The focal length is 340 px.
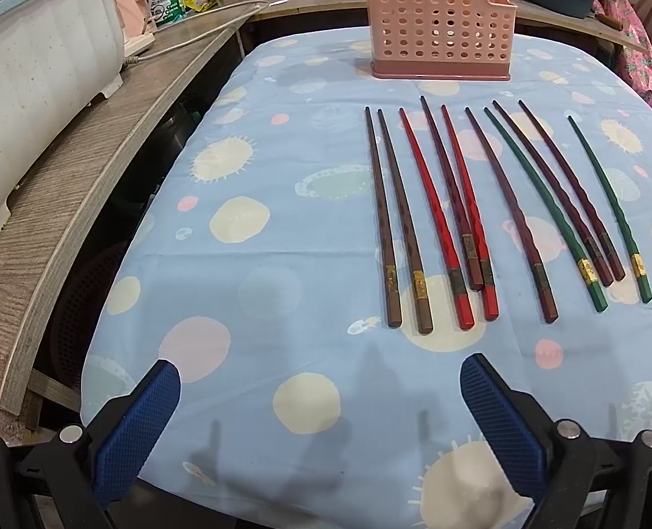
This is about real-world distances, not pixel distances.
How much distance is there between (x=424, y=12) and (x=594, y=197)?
26.5cm

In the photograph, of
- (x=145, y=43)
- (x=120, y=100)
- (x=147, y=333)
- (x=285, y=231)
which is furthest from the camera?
(x=145, y=43)

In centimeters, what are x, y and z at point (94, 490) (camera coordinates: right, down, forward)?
(-5.0, 5.0, 4.9)

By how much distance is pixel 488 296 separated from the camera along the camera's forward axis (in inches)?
7.42

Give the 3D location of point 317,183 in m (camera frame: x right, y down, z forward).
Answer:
(-0.007, -0.065, 0.270)

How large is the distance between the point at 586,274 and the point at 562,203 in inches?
2.77

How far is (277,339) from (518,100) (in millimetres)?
362

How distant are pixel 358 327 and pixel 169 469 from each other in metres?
0.139

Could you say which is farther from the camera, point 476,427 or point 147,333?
point 147,333

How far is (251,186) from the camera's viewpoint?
0.917ft

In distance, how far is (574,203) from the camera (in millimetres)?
225

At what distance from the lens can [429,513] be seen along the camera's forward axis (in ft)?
0.429

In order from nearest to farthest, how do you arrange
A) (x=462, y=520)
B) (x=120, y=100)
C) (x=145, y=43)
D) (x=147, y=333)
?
(x=462, y=520)
(x=147, y=333)
(x=120, y=100)
(x=145, y=43)

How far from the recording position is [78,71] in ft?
0.818

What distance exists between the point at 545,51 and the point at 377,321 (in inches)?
23.29

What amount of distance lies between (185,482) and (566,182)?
14.07 inches

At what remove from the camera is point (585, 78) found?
36.0 centimetres

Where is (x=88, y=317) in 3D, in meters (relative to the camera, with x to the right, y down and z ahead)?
(-0.408, 0.094, 0.485)

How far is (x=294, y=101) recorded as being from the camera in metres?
0.360

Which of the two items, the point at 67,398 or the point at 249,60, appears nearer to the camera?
the point at 67,398

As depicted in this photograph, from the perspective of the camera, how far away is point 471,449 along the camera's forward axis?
0.473ft

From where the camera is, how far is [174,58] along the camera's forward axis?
0.376m
